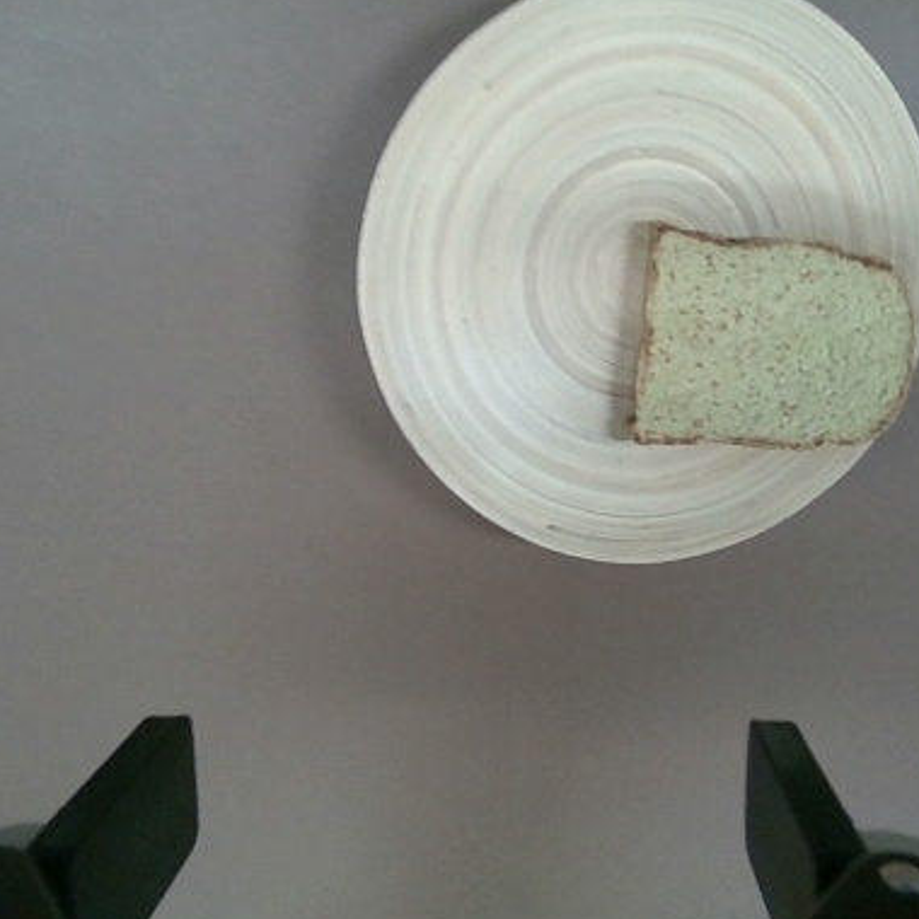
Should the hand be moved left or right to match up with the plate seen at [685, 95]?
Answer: For the plate, it's right.
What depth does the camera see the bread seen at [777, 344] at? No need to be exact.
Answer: 499 mm or so.
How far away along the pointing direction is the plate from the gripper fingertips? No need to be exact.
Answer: The plate is 327 mm ahead.
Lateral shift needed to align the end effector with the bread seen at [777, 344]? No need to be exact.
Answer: Just about 141 mm right.
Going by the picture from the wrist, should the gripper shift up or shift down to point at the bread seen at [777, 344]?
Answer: Move up in the image.
